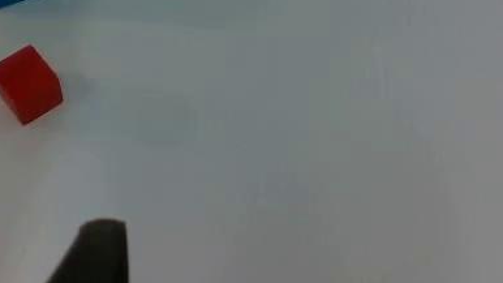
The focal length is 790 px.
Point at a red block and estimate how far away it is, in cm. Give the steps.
Location: (28, 85)
Opposite edges: (9, 56), (46, 111)
Span in the image = sqrt((46 - 9)**2 + (111 - 56)**2) = 66 px
True span ~ 3.8 cm
Depth = focal length * true span / span in the image = 790 * 3.8 / 66 = 45.5 cm
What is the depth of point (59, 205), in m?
0.429
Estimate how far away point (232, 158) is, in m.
0.444
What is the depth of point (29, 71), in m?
0.445
